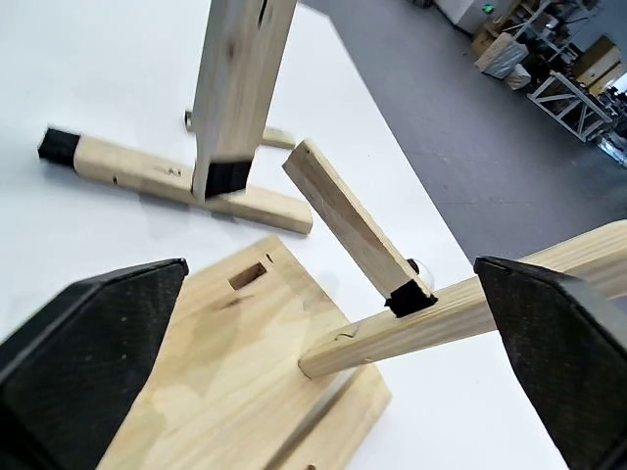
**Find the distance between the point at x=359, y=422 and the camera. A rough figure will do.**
The camera is 25 cm from the point at x=359, y=422.

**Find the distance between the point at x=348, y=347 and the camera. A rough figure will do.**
The camera is 21 cm from the point at x=348, y=347.

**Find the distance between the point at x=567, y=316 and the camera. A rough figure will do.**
The camera is 6 cm from the point at x=567, y=316.

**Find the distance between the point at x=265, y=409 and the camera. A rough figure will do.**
The camera is 22 cm from the point at x=265, y=409.

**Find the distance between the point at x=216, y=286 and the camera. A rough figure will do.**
The camera is 25 cm from the point at x=216, y=286.

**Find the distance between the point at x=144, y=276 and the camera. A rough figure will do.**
The camera is 8 cm from the point at x=144, y=276.

